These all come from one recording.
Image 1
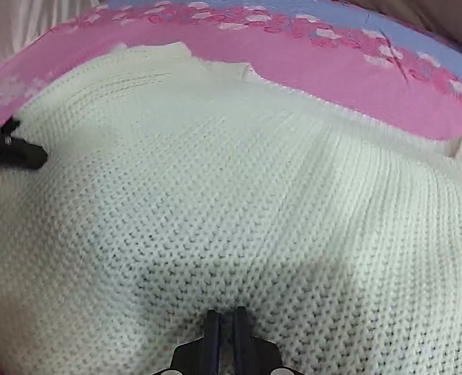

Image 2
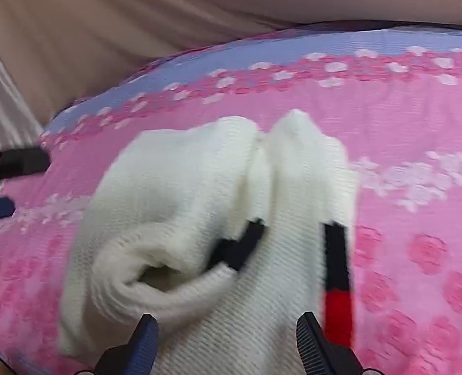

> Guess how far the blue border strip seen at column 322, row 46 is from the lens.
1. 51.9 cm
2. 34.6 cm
1. 51.9 cm
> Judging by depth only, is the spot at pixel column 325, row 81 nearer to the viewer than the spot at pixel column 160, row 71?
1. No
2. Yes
2. Yes
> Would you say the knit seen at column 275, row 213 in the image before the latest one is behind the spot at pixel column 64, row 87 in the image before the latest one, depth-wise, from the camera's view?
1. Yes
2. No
2. No
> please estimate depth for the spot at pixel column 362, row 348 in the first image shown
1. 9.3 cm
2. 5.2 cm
1. 9.3 cm
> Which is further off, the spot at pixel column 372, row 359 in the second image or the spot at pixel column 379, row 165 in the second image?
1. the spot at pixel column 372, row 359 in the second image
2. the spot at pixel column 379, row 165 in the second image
2. the spot at pixel column 379, row 165 in the second image
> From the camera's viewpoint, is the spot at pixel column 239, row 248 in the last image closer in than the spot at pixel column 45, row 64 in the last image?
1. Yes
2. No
1. Yes
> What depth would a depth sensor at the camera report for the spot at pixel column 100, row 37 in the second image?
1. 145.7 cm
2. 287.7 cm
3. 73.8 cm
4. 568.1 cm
3. 73.8 cm
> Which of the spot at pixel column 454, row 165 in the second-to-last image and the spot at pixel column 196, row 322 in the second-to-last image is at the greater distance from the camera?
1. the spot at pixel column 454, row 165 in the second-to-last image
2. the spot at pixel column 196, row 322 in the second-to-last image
1. the spot at pixel column 454, row 165 in the second-to-last image
